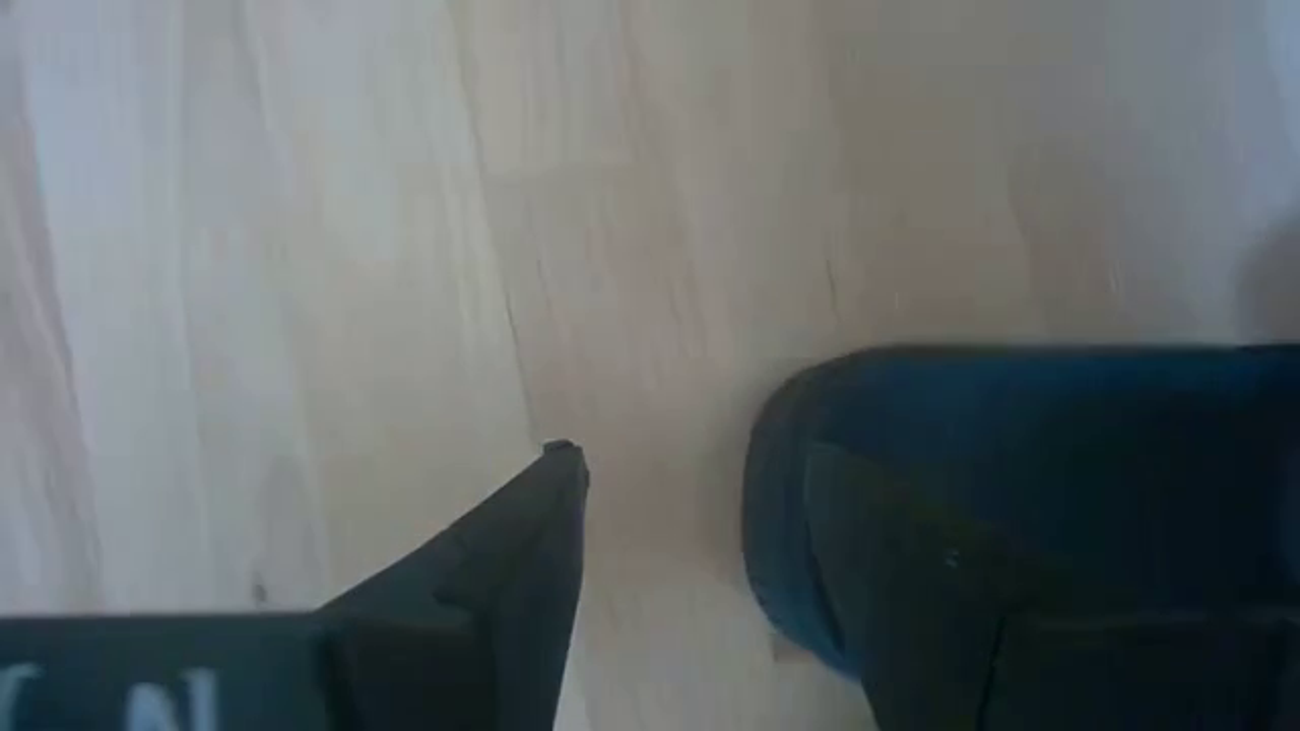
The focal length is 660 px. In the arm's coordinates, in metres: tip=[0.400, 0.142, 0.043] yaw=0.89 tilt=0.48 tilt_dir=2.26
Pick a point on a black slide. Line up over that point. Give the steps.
Black slide: pixel (783, 498)
Going straight down, the gripper lands at: (663, 465)
Offset right in the image ≈ 0.026 m
Offset up in the image ≈ -0.007 m
Image right, in the arm's axes = (cos(yaw), sin(yaw)) = (cos(0.89), sin(0.89)) = (0.629, 0.777)
Image up, in the arm's axes = (-sin(yaw), cos(yaw)) = (-0.777, 0.629)
Move = offset right * image right + offset up * image up = 0.026 * (0.629, 0.777) + (-0.007) * (-0.777, 0.629) = (0.022, 0.016) m
Target = tip + move = (0.400, 0.142) + (0.022, 0.016) = (0.422, 0.158) m
Distance to move = sqrt(0.022^2 + 0.016^2) = 0.027 m
Lined up before moving (within 0.02 m)? 0.027 >= 0.02, so no
